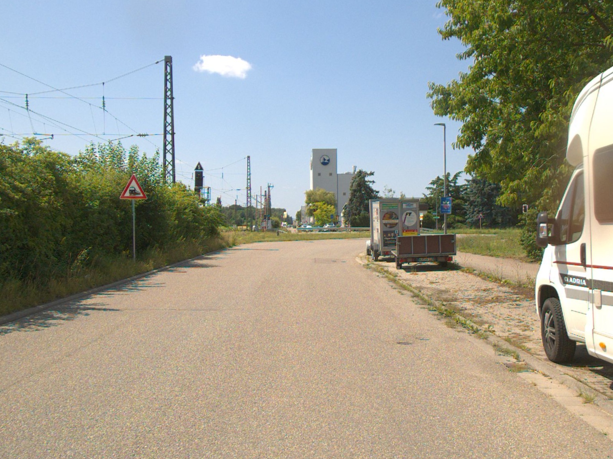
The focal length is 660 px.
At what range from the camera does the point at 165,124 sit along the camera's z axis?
38.6 metres

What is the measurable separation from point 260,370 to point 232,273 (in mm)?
13198

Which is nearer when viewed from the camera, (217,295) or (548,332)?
(548,332)

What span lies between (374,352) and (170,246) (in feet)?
59.1

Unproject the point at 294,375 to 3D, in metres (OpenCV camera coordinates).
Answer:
(-0.12, 1.42, 6.72)

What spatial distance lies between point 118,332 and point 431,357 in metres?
4.30

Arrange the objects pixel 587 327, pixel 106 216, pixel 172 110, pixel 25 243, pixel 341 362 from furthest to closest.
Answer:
1. pixel 172 110
2. pixel 106 216
3. pixel 25 243
4. pixel 341 362
5. pixel 587 327

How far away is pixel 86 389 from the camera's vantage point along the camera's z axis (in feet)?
19.9

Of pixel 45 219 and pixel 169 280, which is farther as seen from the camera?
pixel 169 280

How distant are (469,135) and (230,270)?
10510 millimetres

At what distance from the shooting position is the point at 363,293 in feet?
47.3

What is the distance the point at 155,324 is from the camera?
982 cm

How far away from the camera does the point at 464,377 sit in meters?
6.53

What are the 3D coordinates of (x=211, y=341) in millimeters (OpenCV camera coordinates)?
(-1210, 1359, 8406)

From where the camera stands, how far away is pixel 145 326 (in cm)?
959

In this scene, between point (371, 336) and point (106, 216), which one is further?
point (106, 216)

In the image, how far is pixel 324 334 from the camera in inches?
357

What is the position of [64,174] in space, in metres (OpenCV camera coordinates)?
(-5.75, -1.25, 15.75)

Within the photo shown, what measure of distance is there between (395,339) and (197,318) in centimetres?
342

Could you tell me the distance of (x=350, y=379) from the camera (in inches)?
254

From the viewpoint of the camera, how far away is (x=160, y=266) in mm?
21241

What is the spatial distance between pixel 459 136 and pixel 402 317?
12.4ft

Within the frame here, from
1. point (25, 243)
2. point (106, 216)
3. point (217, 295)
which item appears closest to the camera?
point (25, 243)
